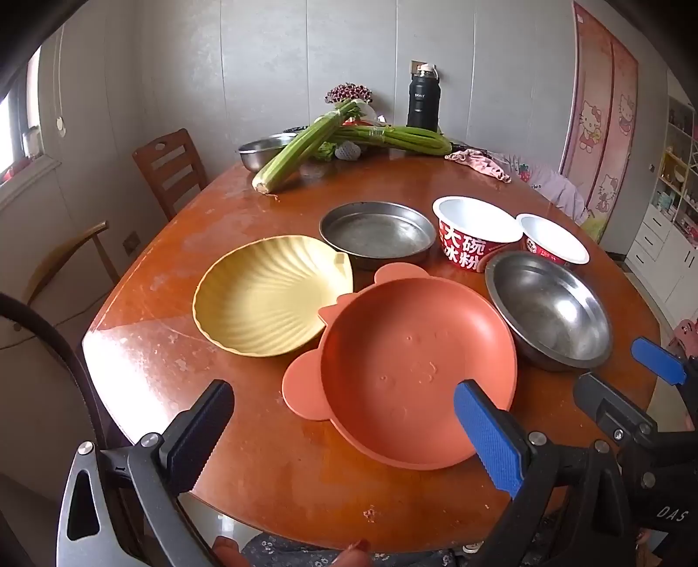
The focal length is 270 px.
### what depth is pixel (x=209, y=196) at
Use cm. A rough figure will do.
That's 47 cm.

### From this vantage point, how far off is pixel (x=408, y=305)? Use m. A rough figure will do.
I'd estimate 0.22 m.

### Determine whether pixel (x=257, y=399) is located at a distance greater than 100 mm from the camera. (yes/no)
Yes

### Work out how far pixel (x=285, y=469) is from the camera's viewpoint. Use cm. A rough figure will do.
It's about 14 cm away.

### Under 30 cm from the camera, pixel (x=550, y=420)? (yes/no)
Yes

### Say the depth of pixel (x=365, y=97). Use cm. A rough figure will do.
The depth is 85 cm.

